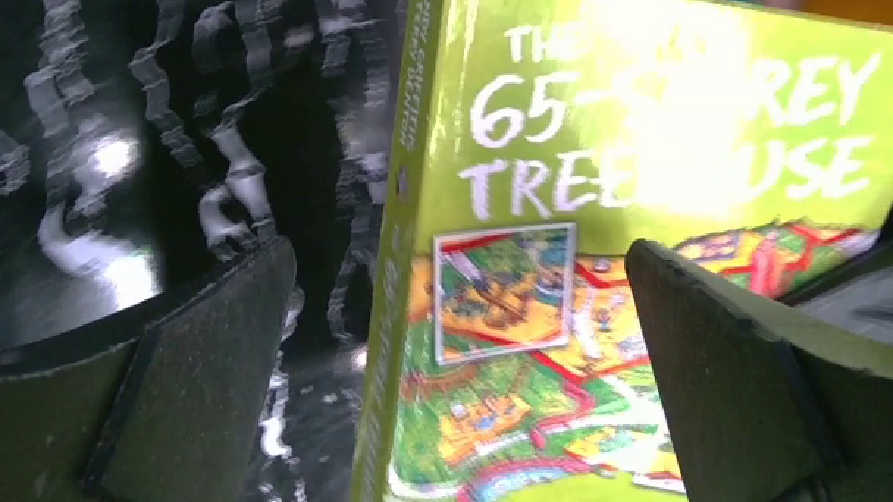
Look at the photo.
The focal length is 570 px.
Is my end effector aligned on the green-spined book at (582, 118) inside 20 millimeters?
no

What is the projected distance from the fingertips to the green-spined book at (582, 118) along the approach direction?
14 millimeters

